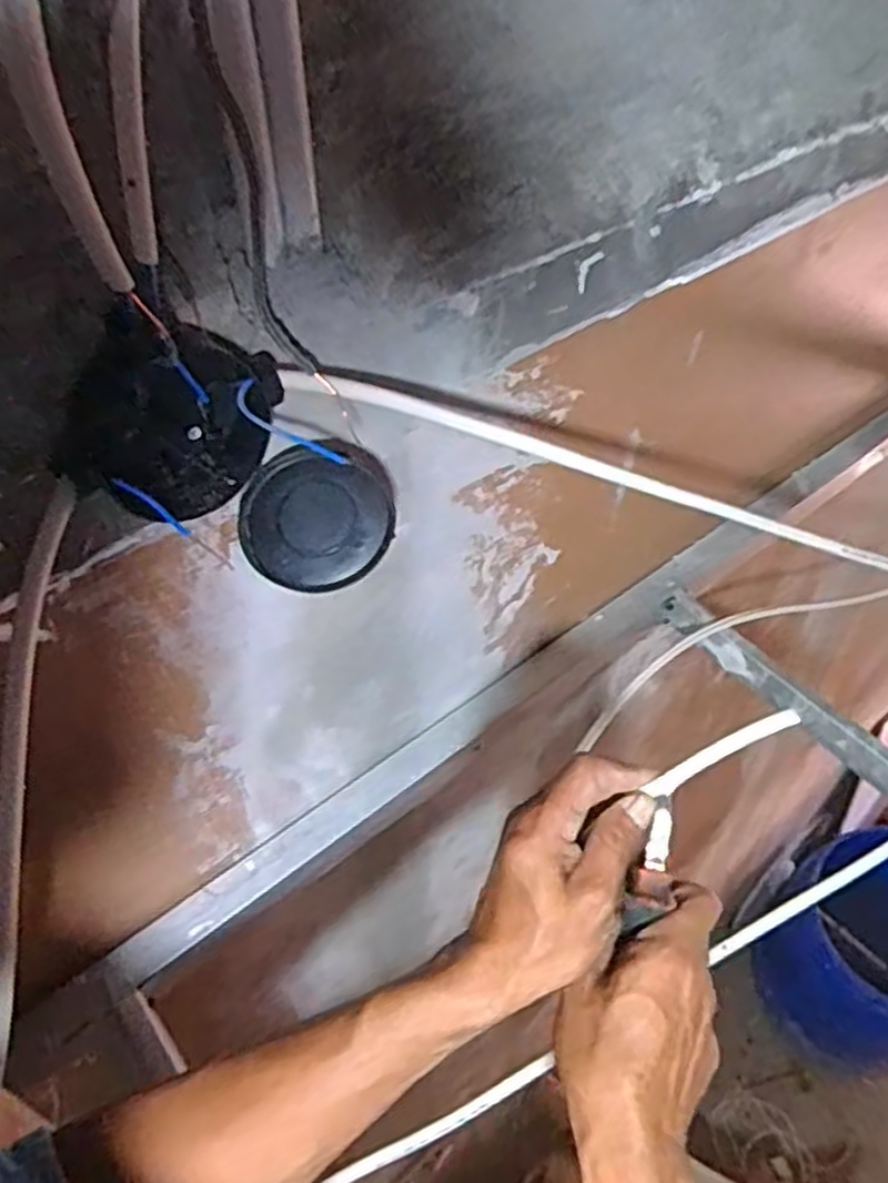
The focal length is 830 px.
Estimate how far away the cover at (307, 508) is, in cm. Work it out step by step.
Endpoints: (237, 517), (396, 517)
Real size: about 8.7 cm
Size in the image = 396 - 237 = 159 px
Depth = focal length * real size / size in the image = 830 * 8.7 / 159 = 45.4 cm
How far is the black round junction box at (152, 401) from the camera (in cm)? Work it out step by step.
Endpoints: (75, 382), (264, 458)
Real size: about 9.4 cm
Size in the image = sqrt((264 - 75)^2 + (458 - 382)^2) = 204 px
Depth = focal length * real size / size in the image = 830 * 9.4 / 204 = 38.2 cm
